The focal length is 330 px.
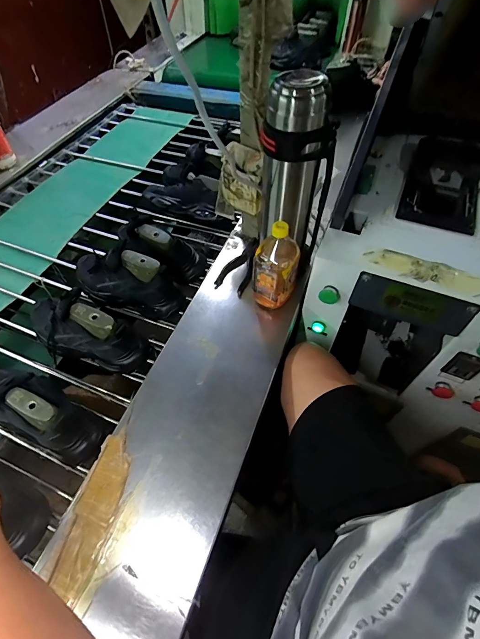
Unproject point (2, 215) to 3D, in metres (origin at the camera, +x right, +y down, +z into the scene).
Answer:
(-0.816, -0.358, 1.103)

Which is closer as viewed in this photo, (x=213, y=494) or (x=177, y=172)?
(x=213, y=494)

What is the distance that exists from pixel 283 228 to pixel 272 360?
264mm

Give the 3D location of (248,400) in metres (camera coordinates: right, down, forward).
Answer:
(0.015, 0.157, 0.647)

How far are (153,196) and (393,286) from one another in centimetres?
72.9

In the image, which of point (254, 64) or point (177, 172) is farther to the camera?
point (177, 172)

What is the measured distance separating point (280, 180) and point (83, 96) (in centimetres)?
135.6

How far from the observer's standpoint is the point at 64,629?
322 millimetres

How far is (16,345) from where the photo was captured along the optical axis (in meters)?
1.204

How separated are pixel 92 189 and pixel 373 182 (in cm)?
93.6

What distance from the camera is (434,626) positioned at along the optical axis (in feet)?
0.743

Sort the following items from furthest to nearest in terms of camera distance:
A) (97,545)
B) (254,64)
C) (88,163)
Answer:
(88,163) → (254,64) → (97,545)

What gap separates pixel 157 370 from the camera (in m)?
0.669

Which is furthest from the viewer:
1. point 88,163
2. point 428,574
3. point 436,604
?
point 88,163

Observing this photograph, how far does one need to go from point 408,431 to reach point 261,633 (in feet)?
2.225

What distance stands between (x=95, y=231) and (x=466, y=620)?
111.7 cm

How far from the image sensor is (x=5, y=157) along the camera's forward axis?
1169mm

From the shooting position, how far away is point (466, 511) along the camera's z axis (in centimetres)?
29.8

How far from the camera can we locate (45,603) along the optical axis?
1.120 ft

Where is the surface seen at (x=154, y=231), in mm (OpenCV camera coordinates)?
(-204, -209, 779)

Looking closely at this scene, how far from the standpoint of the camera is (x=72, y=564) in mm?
495

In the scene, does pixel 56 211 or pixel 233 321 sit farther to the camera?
pixel 56 211

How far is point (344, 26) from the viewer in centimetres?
201.2
